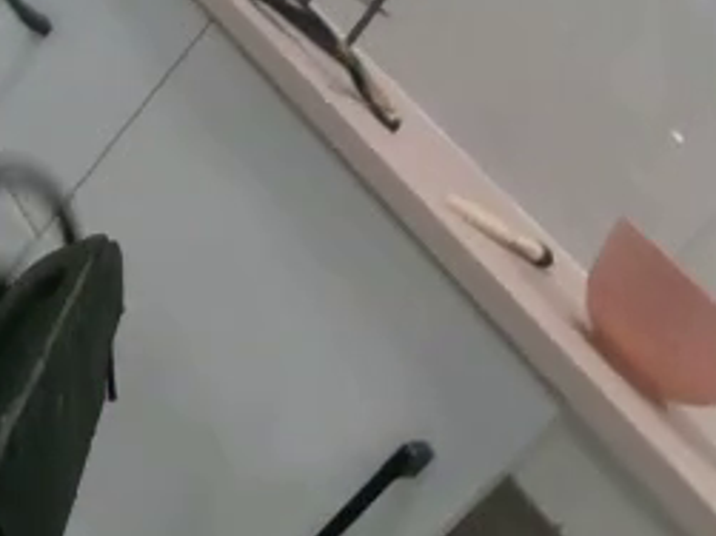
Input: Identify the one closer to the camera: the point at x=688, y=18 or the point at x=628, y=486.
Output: the point at x=628, y=486
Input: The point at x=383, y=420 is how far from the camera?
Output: ~52.9 cm
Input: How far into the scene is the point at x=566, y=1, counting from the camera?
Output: ~119.6 cm
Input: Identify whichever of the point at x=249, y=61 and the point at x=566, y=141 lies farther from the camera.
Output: the point at x=566, y=141
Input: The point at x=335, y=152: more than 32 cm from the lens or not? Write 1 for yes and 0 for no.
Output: 1
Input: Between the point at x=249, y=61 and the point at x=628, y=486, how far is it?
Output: ~37.6 cm
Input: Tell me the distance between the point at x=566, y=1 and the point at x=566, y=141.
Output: ~19.4 cm
